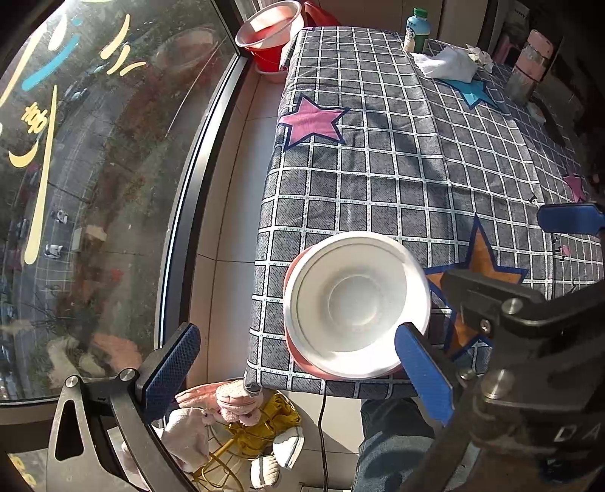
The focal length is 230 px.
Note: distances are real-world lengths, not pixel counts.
Q1. Please determine how far apart point 306,431 and point 440,148 are.
A1. Going straight from point 306,431 to point 440,148 covers 94.1 centimeters.

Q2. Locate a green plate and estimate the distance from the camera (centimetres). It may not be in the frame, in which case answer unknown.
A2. unknown

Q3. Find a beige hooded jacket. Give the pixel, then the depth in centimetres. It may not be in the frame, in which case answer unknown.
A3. unknown

Q4. Measure the straight-line distance from the white bowl at 355,307 to point 435,299. It may not be in the frame, in which case answer unknown.
A4. The real-world distance between the white bowl at 355,307 and point 435,299 is approximately 9.6 centimeters.

Q5. Can you tell how far point 349,164 is from the camera?
A5. The distance from the camera to point 349,164 comes out to 26.9 centimeters.

